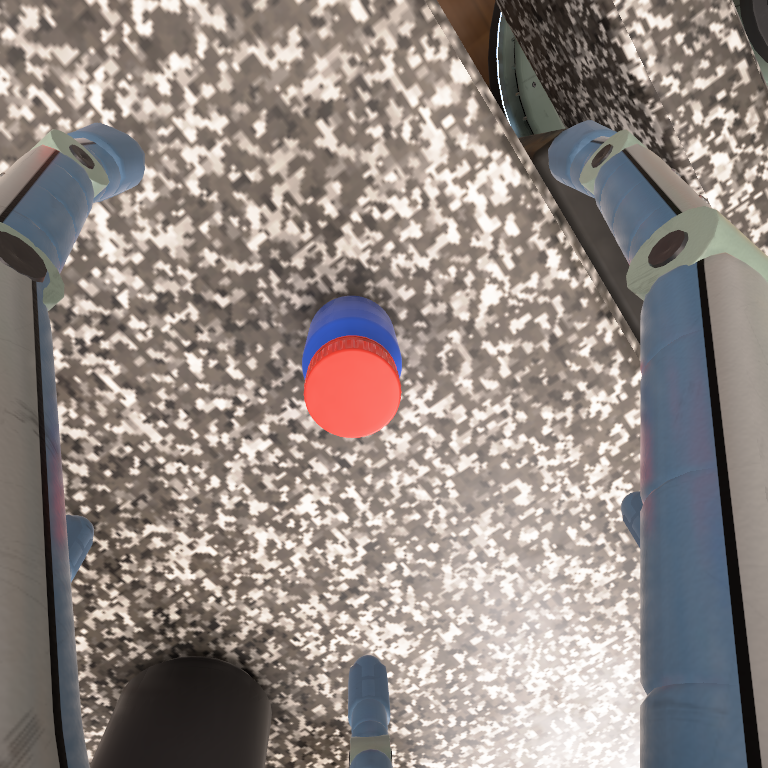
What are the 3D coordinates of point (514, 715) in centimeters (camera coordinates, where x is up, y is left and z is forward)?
(-22.9, -9.0, 37.4)

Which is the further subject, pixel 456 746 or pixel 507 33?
pixel 507 33

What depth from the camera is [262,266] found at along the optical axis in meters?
0.253

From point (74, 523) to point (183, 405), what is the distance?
0.109 metres

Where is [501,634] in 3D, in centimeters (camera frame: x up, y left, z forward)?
(-16.0, -7.5, 34.6)

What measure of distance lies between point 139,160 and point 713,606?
5.67 inches

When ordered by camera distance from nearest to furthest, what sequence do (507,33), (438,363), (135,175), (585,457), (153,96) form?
(135,175)
(153,96)
(438,363)
(585,457)
(507,33)

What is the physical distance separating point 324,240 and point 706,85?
226mm

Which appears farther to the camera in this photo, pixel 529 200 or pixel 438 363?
pixel 438 363

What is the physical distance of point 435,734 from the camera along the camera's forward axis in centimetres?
37.6

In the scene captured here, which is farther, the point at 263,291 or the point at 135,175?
the point at 263,291

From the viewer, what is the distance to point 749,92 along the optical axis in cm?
29.4

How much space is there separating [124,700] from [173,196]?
0.284m

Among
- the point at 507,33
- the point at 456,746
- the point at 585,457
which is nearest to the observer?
the point at 585,457

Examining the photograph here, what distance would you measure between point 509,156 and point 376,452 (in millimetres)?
160

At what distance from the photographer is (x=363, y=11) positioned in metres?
0.219

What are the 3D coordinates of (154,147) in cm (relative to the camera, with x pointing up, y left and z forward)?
(10.1, 9.8, 23.2)

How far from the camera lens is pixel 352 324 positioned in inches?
8.50

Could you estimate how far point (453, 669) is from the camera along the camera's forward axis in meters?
0.355

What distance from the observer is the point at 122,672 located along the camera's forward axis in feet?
1.110

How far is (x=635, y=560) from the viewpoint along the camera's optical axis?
1.085ft

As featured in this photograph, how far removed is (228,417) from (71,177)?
19.5 cm

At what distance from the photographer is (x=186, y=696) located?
0.305 m
